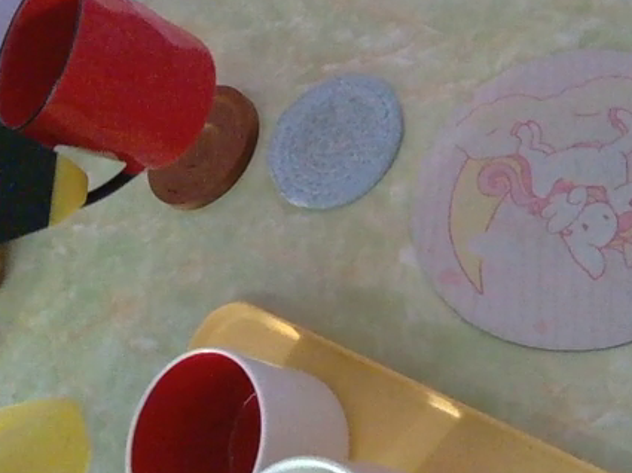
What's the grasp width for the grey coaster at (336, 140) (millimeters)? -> 107 millimeters
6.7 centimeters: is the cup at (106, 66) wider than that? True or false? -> true
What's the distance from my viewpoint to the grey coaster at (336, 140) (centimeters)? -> 40.8 centimeters
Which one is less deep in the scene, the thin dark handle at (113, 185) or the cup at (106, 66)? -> the cup
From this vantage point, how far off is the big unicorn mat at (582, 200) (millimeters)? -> 310 millimeters
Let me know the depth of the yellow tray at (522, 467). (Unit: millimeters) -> 269 millimeters
